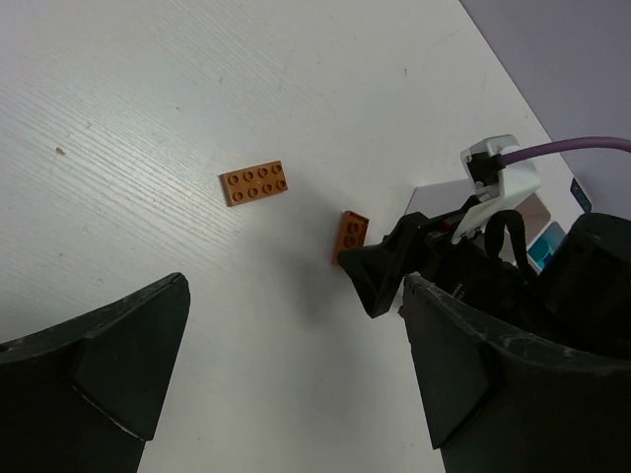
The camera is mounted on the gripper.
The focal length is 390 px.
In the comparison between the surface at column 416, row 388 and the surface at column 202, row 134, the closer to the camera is the surface at column 202, row 134.
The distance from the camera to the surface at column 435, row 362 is 0.111 meters.
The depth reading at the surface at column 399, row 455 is 0.504 meters.
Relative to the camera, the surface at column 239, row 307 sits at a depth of 0.377 meters.
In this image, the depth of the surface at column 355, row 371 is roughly 0.460 meters.
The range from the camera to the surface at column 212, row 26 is 0.359 meters.
